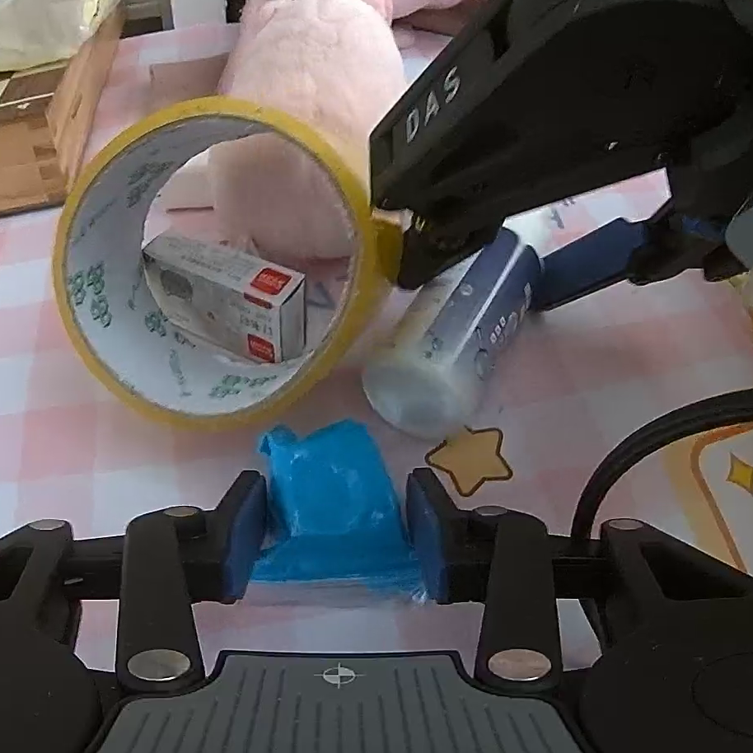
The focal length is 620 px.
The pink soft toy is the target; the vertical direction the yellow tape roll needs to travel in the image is up.
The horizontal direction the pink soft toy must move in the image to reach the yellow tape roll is left.
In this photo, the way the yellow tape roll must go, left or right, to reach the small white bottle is right.
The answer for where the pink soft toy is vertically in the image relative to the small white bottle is up.
